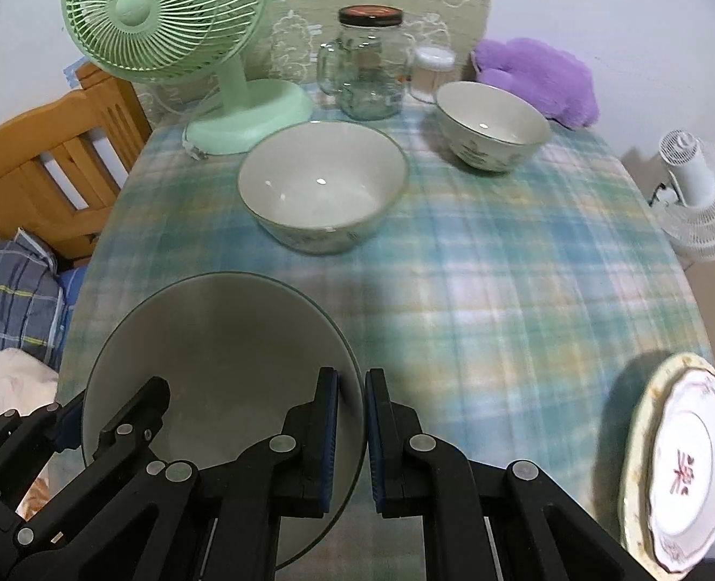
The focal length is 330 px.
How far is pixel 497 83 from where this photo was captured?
0.369 metres

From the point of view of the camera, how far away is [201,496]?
2.42 inches

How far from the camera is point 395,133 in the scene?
0.360 meters

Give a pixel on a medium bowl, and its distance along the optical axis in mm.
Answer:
[322, 184], 276 mm

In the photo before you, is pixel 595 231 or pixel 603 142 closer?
pixel 595 231

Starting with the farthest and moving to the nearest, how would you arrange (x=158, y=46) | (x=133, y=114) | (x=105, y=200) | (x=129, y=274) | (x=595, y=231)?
(x=105, y=200) > (x=133, y=114) > (x=595, y=231) > (x=129, y=274) > (x=158, y=46)

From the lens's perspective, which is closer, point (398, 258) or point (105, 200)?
point (398, 258)

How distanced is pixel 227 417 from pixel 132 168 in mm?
370

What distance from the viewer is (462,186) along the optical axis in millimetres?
316

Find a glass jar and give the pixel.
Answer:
[370,71]

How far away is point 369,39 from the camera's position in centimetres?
28.0

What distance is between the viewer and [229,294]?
0.451 feet

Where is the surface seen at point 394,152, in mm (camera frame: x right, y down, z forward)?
(29, -106, 239)

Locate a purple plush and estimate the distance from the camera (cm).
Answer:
(540, 76), 34.7 cm

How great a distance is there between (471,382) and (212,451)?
173 mm

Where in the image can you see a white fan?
[701,195]

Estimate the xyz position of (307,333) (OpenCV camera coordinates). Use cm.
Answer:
(-2.0, 1.7, 13.0)

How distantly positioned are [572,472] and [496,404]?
0.287 ft

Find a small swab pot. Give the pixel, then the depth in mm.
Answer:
[432,74], 362 mm

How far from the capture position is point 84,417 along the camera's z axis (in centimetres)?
10.0

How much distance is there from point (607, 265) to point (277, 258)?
0.326 meters

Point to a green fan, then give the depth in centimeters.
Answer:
(222, 60), 23.8 centimeters

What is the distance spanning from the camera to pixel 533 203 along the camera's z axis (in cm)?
31.0
